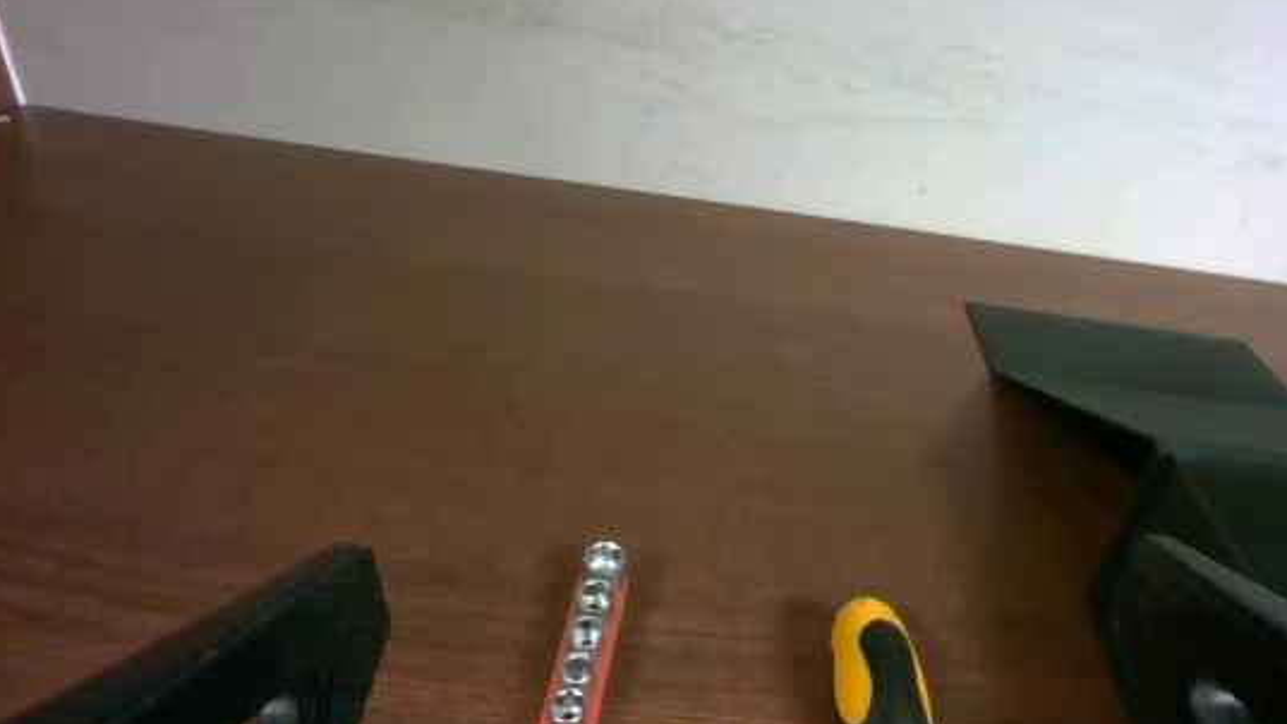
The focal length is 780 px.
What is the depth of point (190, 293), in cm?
41.1
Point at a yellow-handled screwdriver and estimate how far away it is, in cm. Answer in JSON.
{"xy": [880, 677], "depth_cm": 24.3}
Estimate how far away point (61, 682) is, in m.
0.23
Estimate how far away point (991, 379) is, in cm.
46.2
